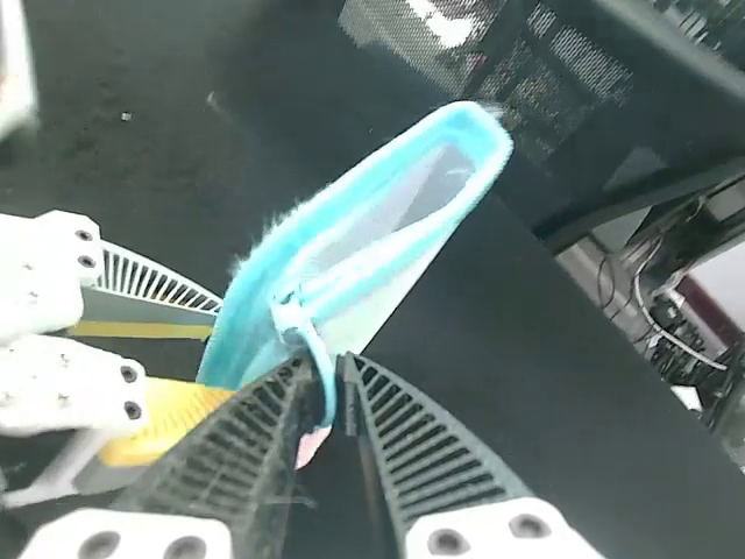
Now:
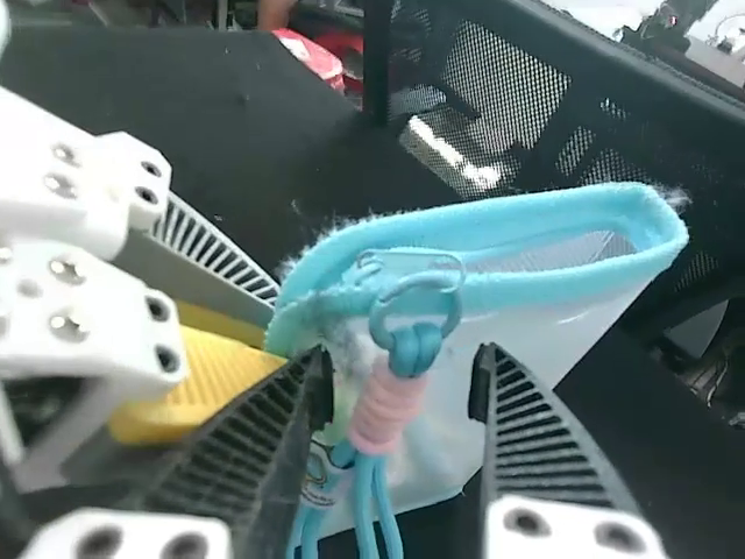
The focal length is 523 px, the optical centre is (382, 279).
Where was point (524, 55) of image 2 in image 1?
out of view
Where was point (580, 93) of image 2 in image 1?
out of view
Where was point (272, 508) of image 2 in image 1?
on the gripper
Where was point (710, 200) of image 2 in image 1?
[618, 113]
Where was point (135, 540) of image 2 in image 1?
on the gripper
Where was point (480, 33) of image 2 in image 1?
out of view
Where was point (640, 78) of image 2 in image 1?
out of view
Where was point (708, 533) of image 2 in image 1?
[564, 422]
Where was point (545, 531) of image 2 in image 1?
on the gripper
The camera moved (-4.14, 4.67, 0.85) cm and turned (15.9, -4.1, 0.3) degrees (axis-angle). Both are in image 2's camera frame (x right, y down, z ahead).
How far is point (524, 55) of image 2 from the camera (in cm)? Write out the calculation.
In image 1: out of view, so can't triangulate
Estimated depth ≈ 45.6 cm
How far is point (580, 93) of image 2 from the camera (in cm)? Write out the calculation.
In image 1: out of view, so can't triangulate
Estimated depth ≈ 43.8 cm
